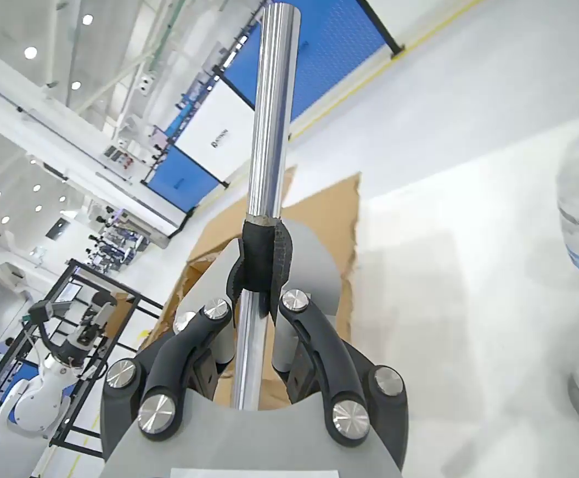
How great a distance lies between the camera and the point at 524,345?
0.807 feet

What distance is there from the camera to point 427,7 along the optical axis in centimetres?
206.2

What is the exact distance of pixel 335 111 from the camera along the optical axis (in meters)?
2.684

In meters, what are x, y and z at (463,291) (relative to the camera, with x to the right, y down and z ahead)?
(0.197, 0.061, 0.312)

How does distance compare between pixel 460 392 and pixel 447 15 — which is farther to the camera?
pixel 447 15

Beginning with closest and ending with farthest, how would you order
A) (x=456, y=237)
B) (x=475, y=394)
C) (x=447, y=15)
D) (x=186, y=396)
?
(x=186, y=396)
(x=475, y=394)
(x=456, y=237)
(x=447, y=15)

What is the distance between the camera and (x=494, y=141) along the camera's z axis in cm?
116.3

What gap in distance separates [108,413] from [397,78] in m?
2.612

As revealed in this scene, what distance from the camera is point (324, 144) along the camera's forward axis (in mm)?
2450

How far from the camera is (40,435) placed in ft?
1.393

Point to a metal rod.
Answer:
[270,119]

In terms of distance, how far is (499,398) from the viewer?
23.7 centimetres

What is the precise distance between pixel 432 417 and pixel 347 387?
279mm

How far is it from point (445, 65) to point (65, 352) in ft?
7.760

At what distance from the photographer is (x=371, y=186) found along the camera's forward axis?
160.7 cm

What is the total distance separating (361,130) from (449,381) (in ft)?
6.876

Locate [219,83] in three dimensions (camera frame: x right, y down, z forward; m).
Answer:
(-0.833, -1.802, 2.959)

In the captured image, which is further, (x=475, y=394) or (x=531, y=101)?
(x=531, y=101)
